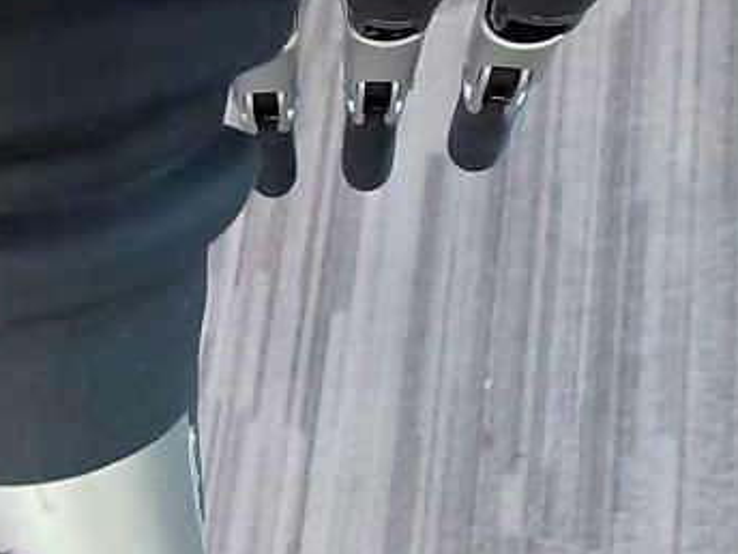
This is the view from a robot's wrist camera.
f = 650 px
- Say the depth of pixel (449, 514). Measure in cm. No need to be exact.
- 59 centimeters
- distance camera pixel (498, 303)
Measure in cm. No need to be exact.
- 63 centimeters
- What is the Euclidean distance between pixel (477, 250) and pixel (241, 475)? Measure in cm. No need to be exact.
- 37 centimeters
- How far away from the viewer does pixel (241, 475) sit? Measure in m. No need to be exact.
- 0.73 meters
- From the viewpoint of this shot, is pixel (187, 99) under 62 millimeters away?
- yes
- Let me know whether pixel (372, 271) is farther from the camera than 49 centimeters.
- yes
